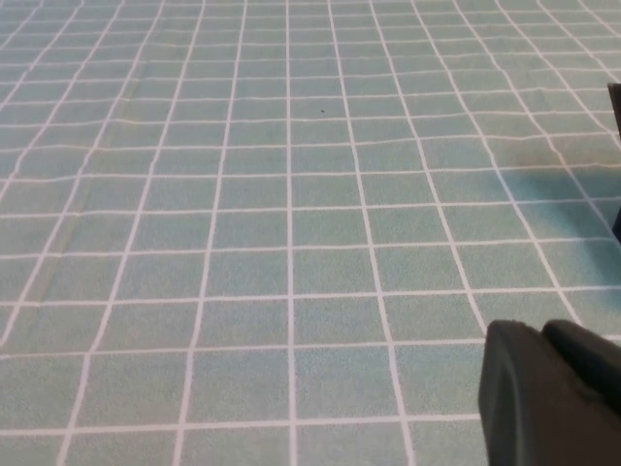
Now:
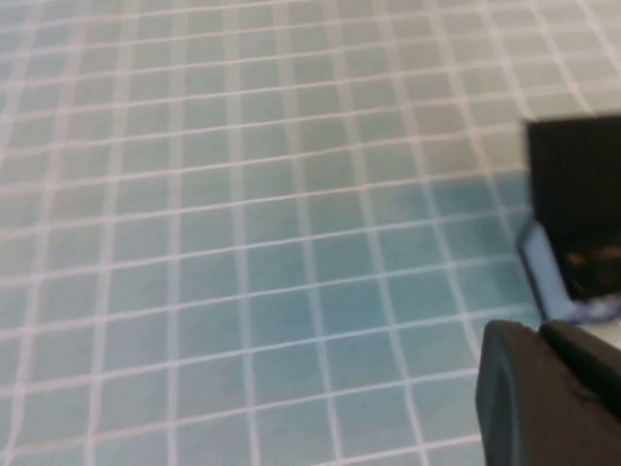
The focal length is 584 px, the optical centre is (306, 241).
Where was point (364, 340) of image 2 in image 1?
[432, 297]
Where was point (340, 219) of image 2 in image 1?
[402, 195]
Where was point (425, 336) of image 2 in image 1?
[507, 299]
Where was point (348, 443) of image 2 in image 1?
[413, 395]
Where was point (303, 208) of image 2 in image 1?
[362, 183]
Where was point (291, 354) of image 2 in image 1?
[343, 304]
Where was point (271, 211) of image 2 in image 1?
[326, 183]
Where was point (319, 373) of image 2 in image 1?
[377, 323]
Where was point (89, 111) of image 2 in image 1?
[147, 100]
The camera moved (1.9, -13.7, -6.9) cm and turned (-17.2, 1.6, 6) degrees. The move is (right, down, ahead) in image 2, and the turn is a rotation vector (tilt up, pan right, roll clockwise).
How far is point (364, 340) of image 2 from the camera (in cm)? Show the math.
In image 1: (432, 297)
Lens distortion: small
Corrected for the turn = (432, 297) rotated by (17.2, -1.6, -6) degrees = (413, 107)
Disparity in y = 107 − 340 = -233 px
Pixels from centre = 107 − 241 = -134 px
Depth = (focal length × move down − pixels from centre × move ahead) ÷ disparity = (584 × (-13.7) − (-134) × (-6.9)) ÷ (-233) = (-8000.8 − 924.6) ÷ (-233) = -8925.4 ÷ (-233) = 38.3 cm
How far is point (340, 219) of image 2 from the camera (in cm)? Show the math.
In image 1: (402, 195)
Lens distortion: small
Corrected for the turn = (402, 195) rotated by (17.2, -1.6, -6) degrees = (376, -1)
Disparity in y = -1 − 219 = -220 px
Pixels from centre = -1 − 241 = -242 px
Depth = (focal length × move down − pixels from centre × move ahead) ÷ disparity = (584 × (-13.7) − (-242) × (-6.9)) ÷ (-220) = (-8000.8 − 1669.8) ÷ (-220) = -9670.6 ÷ (-220) = 44.0 cm
